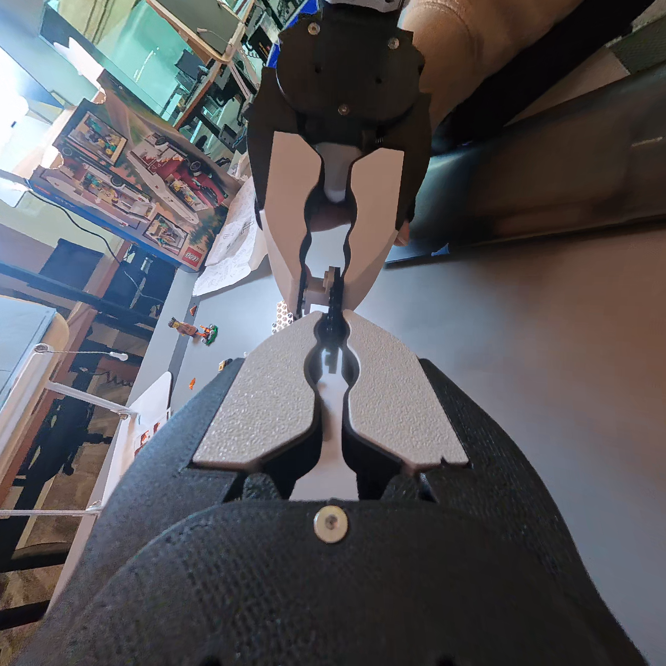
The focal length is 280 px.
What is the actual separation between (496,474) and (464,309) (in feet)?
0.496

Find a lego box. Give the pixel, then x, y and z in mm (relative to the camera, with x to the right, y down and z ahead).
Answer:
[137, 187], at (-348, -259, 497)

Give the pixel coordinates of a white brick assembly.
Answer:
(283, 317)

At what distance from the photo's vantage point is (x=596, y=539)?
0.118 metres

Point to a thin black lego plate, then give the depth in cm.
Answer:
[334, 317], 13.5 cm

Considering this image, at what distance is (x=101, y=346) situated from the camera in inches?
60.63

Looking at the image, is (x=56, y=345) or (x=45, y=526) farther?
(x=45, y=526)

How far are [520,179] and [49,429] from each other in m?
1.974

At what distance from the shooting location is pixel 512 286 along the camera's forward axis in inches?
7.09

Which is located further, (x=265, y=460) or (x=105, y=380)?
(x=105, y=380)

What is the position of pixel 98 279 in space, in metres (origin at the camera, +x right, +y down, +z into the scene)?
(-1.440, -0.331, 1.714)

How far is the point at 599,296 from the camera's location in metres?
0.150

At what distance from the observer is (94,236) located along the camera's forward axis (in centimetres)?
283.2

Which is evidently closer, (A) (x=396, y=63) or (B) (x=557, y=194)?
(A) (x=396, y=63)

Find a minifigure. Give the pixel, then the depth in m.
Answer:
(184, 329), 0.447 m

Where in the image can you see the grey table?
[504,342]

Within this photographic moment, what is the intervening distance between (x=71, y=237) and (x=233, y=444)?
4190mm

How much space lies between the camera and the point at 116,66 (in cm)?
402.7

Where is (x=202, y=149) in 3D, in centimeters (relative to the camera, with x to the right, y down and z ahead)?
(-146.5, -206.6, 314.3)

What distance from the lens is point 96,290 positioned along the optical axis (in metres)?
1.454

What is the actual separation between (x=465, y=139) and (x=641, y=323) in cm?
20.2

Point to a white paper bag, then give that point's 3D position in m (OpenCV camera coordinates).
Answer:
(234, 245), at (-0.176, -0.157, 0.500)

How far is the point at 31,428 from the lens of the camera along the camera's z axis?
1.185m
